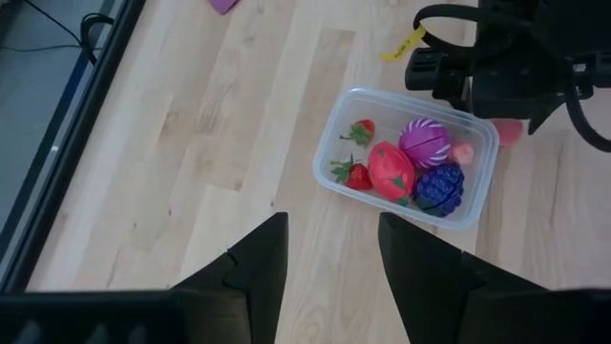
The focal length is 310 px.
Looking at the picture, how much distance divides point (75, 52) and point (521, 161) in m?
2.04

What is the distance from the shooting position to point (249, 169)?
1.304 feet

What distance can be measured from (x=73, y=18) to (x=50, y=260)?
72.38 inches

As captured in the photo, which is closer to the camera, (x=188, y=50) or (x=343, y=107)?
(x=343, y=107)

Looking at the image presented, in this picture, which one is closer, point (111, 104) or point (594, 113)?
point (594, 113)

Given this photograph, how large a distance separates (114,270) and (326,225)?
10.98 inches

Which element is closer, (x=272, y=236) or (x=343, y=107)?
(x=272, y=236)

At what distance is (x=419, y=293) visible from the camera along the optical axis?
0.08m

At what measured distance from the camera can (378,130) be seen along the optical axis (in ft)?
1.26

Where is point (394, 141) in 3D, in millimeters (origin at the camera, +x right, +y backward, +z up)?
(105, -376, 40)

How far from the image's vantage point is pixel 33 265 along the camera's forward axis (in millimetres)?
411

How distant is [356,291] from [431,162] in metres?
0.16

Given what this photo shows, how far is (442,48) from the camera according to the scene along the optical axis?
0.30m

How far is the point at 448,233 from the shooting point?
34.3 centimetres

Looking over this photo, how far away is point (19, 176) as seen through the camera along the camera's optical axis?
1503mm

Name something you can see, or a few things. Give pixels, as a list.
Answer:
- clear tupperware [477, 129]

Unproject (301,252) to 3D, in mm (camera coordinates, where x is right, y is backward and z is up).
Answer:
(-8, -363, -91)

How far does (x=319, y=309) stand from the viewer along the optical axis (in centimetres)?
34.5
